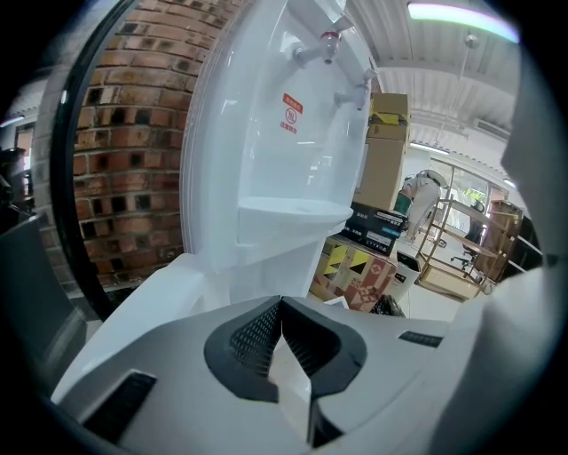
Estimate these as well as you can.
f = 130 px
Euclidean the surface at x=283, y=102–the surface at x=222, y=192	13.2 centimetres.
the surface at x=213, y=275 distance from lens	11.6 centimetres.
the surface at x=359, y=177 camera range	40.6 centimetres.
the surface at x=355, y=214 camera depth	47.9 centimetres.
